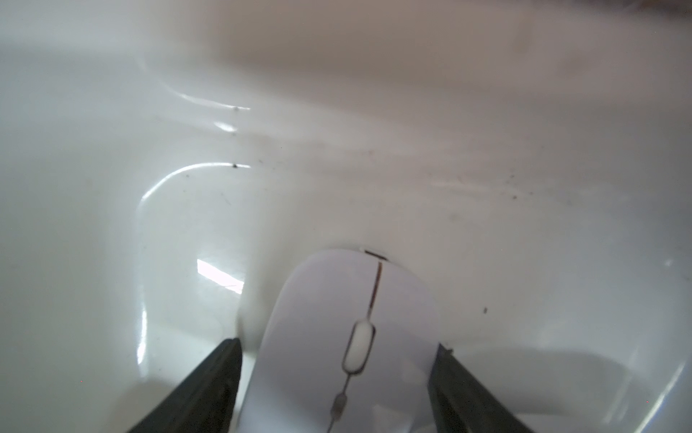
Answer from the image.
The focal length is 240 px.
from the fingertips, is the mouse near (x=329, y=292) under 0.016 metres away no
